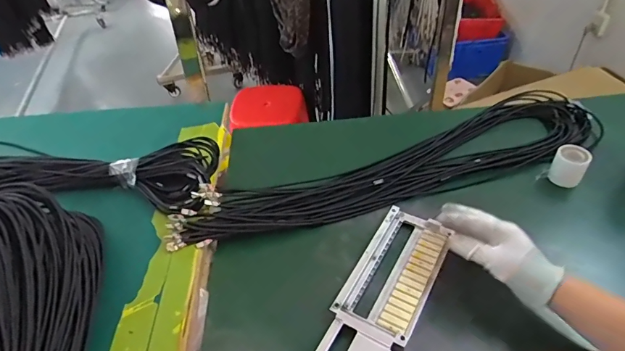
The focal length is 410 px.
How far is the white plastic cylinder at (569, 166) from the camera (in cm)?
67.7
